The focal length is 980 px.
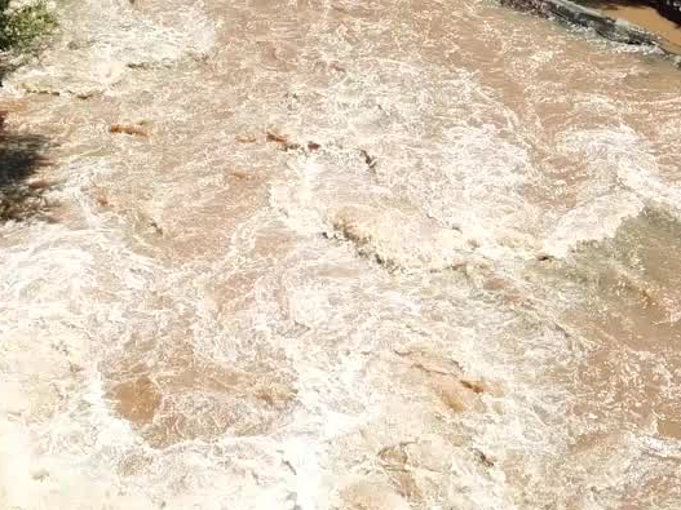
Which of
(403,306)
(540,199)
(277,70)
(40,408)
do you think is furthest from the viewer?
(277,70)

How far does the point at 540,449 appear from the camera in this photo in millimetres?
8884

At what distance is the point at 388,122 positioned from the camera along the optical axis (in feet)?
47.2

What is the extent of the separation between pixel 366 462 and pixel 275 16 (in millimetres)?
11174

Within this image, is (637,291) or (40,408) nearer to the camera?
(40,408)

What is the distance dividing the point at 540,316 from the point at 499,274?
0.83 m

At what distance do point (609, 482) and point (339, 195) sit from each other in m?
5.16

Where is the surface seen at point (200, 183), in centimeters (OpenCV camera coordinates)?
(-179, -91, 1242)

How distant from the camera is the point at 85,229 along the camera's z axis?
11.3 m

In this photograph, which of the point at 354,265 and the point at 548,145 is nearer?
the point at 354,265

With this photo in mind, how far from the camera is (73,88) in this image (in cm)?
1462

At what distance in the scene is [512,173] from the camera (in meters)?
13.4

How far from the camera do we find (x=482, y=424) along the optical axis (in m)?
9.09

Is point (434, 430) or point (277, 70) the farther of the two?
point (277, 70)

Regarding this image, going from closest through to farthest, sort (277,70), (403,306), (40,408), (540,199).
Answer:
(40,408)
(403,306)
(540,199)
(277,70)

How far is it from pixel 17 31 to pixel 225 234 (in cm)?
651

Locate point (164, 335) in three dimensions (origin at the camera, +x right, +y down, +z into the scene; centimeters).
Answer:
(-177, 80, 976)

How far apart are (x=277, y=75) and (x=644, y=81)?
20.4ft

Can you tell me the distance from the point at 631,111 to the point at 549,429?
8078 mm

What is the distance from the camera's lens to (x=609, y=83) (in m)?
16.6

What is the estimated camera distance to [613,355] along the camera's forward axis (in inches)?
401

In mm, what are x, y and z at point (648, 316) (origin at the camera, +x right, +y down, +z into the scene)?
(3268, 653, 10876)

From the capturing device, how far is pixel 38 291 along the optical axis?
10157 mm
